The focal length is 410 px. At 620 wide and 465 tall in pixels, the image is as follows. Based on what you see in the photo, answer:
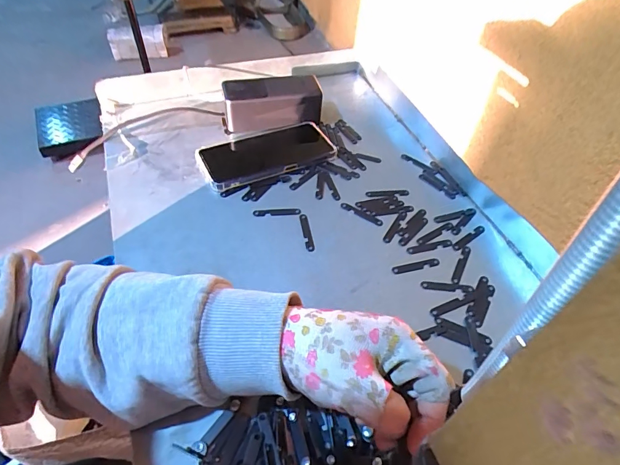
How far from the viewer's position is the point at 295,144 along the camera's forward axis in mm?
572

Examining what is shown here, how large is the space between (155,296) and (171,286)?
12 millimetres

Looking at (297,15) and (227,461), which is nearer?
(227,461)

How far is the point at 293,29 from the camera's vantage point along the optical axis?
2.23 meters

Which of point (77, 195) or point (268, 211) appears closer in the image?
point (268, 211)

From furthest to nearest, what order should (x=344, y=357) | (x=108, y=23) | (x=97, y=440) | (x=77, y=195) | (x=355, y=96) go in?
1. (x=108, y=23)
2. (x=77, y=195)
3. (x=355, y=96)
4. (x=97, y=440)
5. (x=344, y=357)

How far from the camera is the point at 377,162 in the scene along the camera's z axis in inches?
20.61

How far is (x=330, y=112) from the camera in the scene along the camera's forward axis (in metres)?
0.58

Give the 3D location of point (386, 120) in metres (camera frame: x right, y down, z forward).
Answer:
(0.110, -0.161, 0.589)

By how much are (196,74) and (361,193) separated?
0.976ft

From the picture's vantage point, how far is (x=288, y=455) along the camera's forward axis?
283 mm

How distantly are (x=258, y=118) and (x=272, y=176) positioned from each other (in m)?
0.09

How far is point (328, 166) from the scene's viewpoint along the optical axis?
1.678 feet

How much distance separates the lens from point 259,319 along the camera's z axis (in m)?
0.26

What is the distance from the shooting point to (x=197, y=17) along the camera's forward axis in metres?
2.14

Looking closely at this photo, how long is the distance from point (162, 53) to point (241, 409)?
7.620 ft

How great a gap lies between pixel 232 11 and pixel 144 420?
8.942ft

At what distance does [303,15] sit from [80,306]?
2553 mm

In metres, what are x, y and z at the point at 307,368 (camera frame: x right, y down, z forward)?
(-0.002, 0.080, 0.240)

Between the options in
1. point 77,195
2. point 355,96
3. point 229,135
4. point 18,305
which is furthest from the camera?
point 77,195

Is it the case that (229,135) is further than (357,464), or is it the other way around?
(229,135)

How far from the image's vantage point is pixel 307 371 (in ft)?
0.79

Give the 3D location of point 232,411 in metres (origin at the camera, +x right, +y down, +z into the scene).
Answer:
(-0.059, 0.137, 0.312)
